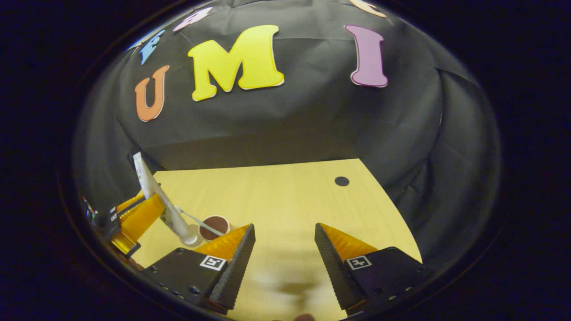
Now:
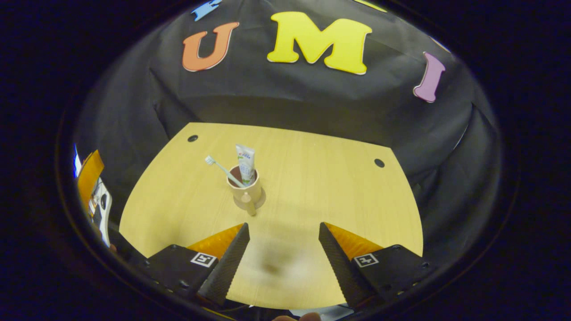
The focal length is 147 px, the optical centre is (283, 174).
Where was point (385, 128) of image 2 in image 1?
[338, 137]
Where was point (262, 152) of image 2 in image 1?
[206, 195]
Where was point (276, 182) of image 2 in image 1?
hidden
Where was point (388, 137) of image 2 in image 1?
[351, 147]
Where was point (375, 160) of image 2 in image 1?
[336, 179]
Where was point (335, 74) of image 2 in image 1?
[254, 94]
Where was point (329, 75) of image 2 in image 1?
[248, 98]
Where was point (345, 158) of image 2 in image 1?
[294, 186]
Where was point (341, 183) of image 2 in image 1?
[284, 218]
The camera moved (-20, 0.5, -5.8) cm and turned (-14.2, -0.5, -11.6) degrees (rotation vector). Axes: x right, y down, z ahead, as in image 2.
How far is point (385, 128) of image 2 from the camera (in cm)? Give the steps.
Match in image 1: (338, 137)
Lens distortion: too large to triangulate
Estimated depth: about 49.6 cm
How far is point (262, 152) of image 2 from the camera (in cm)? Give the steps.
Match in image 1: (206, 195)
Lens distortion: too large to triangulate
Estimated depth: about 54.1 cm
